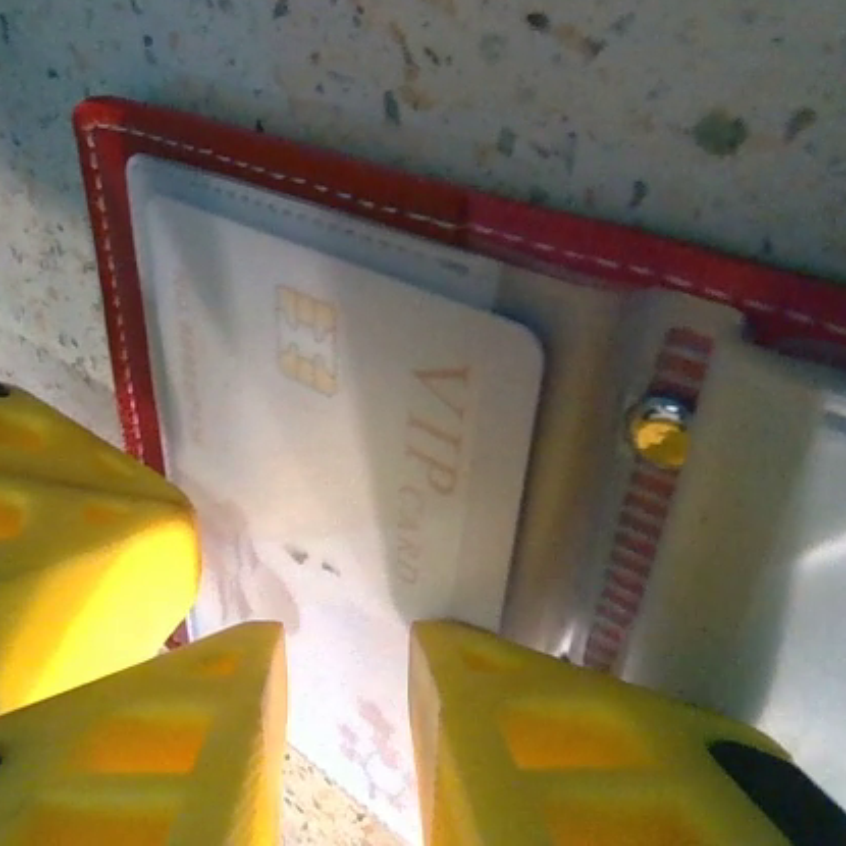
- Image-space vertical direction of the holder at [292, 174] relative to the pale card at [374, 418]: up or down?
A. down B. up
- B
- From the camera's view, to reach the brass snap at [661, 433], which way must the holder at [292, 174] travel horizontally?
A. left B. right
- B
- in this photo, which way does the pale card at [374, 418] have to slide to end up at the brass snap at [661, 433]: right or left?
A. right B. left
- A
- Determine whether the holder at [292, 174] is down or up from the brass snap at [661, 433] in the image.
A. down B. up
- B
